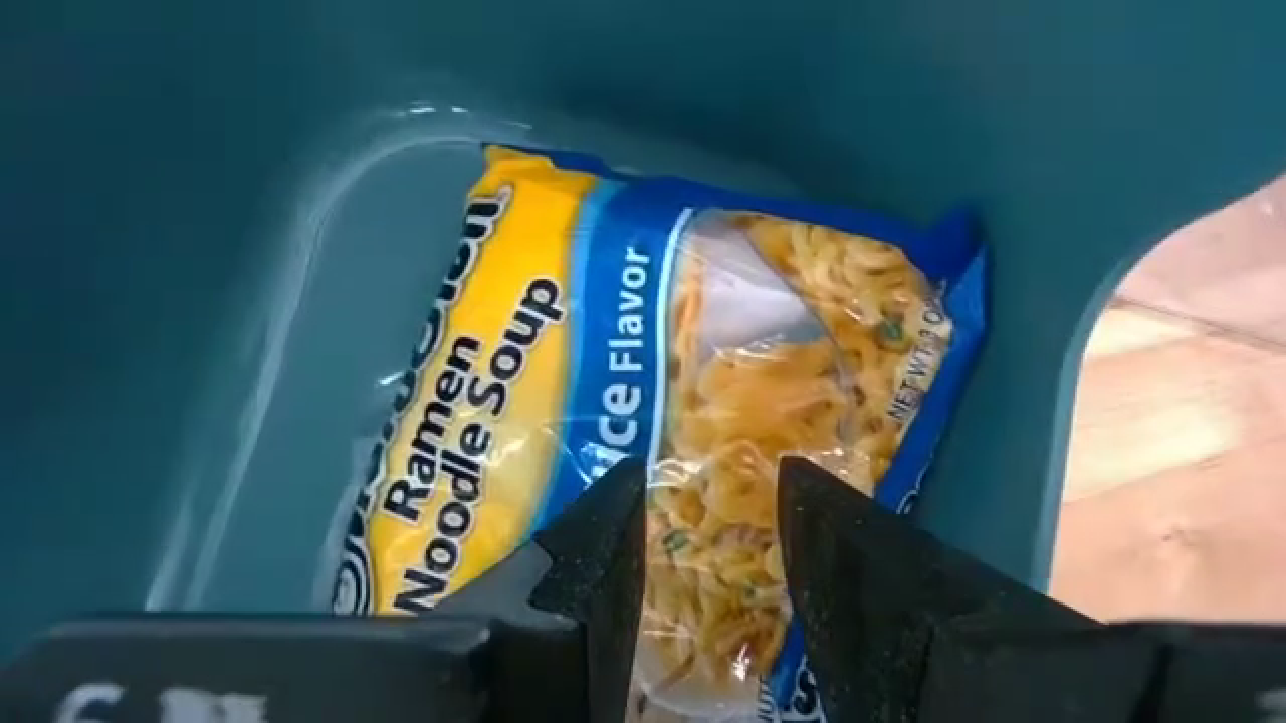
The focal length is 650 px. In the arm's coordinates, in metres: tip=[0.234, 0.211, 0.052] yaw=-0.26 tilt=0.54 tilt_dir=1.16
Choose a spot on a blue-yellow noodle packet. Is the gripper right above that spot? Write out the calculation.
Blue-yellow noodle packet: at (684, 382)
Going straight down, the gripper lands at: (688, 483)
Offset right in the picture ≈ 0.000 m
Offset up in the picture ≈ 0.021 m
Picture right, in the arm's axes = (cos(yaw), sin(yaw)) = (cos(-0.26), sin(-0.26)) = (0.966, -0.257)
Picture up, in the arm's axes = (-sin(yaw), cos(yaw)) = (0.257, 0.966)
Move = offset right × picture right + offset up × picture up = 0.000 × (0.966, -0.257) + 0.021 × (0.257, 0.966) = (0.005, 0.020) m
New position = tip + move = (0.234, 0.211) + (0.005, 0.020) = (0.239, 0.231) m
Distance to move = √(0.005² + 0.020²) = 0.021 m
Lined up (within 0.02 m)? 0.021 ≥ 0.02, so no
